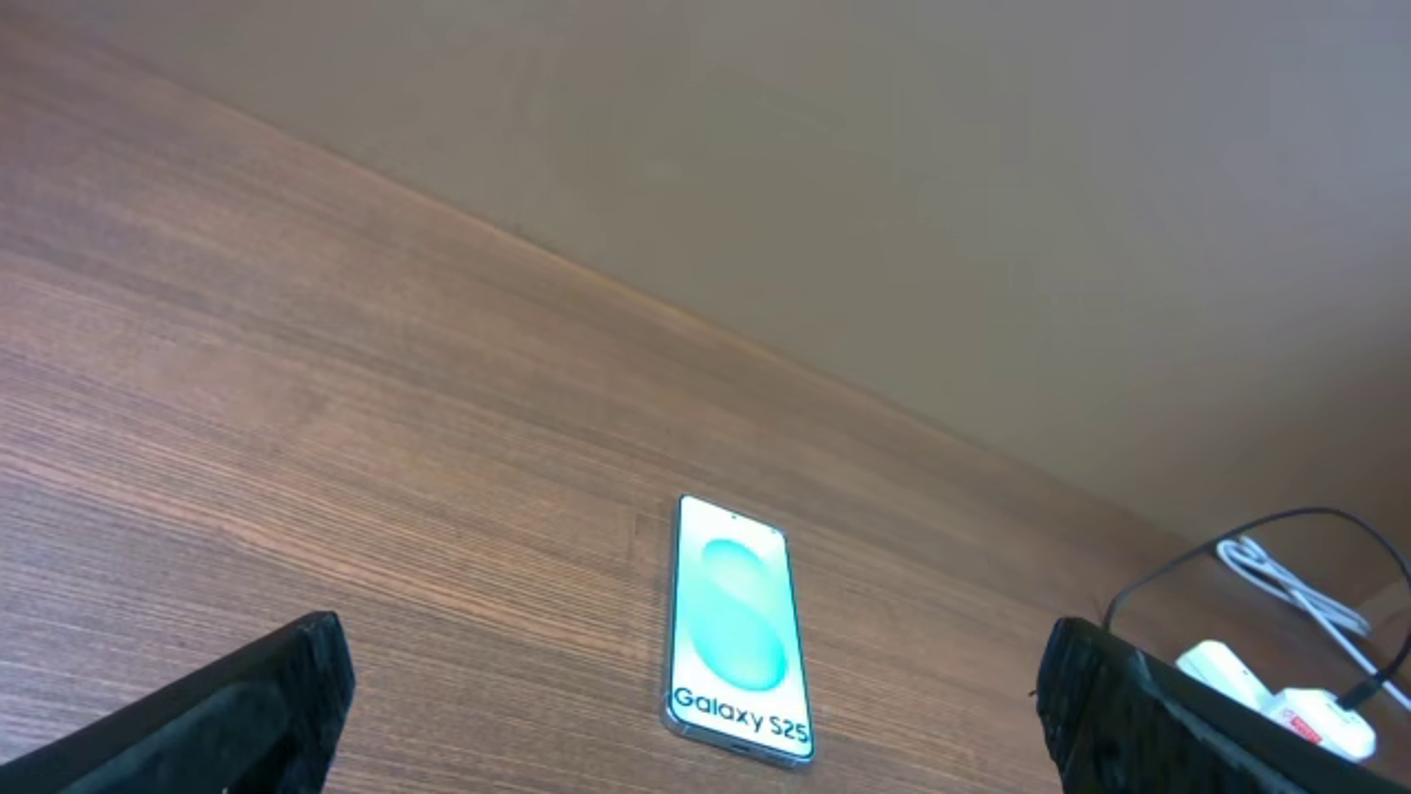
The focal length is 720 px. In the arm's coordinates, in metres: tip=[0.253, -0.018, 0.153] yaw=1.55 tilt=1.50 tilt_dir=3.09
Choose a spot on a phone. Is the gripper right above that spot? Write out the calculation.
Phone: pixel (737, 680)
Spot straight below the gripper: below the image
Gap right in the image ≈ 0.100 m
Gap up in the image ≈ 0.142 m
Image right, in the arm's axes = (cos(yaw), sin(yaw)) = (cos(1.55), sin(1.55)) = (0.021, 1.000)
Image up, in the arm's axes = (-sin(yaw), cos(yaw)) = (-1.000, 0.021)
Move = gap right × image right + gap up × image up = 0.100 × (0.021, 1.000) + 0.142 × (-1.000, 0.021) = (-0.140, 0.103) m
New position = tip + move = (0.253, -0.018) + (-0.140, 0.103) = (0.113, 0.085) m
Distance to move = √((-0.140)² + 0.103²) = 0.174 m
Lined up (within 0.02 m)? 0.174 ≥ 0.02, so no
